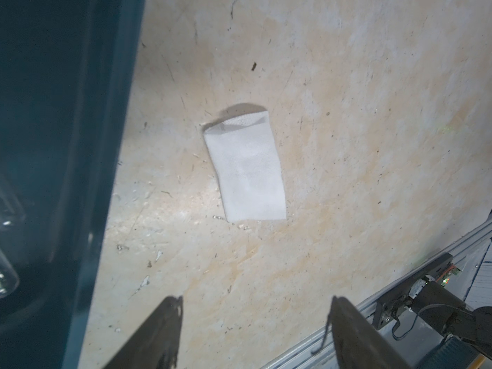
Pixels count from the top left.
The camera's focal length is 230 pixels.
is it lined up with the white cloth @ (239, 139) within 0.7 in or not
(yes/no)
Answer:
no
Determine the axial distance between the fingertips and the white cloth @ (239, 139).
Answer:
8.7 cm
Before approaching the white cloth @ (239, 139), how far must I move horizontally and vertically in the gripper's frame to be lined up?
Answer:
left: 0.6 cm / up: 3.5 cm
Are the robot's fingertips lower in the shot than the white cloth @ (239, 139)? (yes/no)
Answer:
yes
